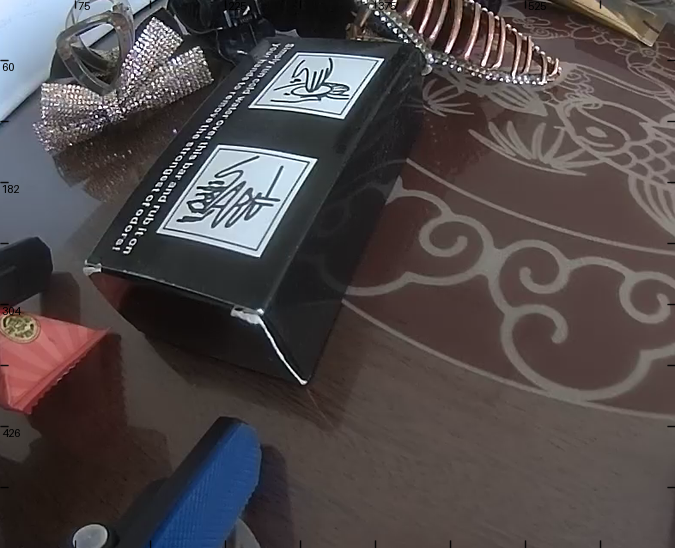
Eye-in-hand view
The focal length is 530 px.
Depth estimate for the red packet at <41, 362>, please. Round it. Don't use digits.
five inches
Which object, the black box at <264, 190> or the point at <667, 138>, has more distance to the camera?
the point at <667, 138>
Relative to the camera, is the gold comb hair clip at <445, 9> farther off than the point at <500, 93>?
no
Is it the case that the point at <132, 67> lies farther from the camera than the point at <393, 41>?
yes
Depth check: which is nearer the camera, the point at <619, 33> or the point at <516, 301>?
the point at <516, 301>
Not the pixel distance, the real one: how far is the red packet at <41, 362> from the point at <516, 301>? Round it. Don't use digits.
five inches
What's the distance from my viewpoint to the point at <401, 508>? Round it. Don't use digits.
four inches
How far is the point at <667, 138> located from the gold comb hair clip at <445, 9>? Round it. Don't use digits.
three inches
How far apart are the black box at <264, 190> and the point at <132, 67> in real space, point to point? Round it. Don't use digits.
five inches
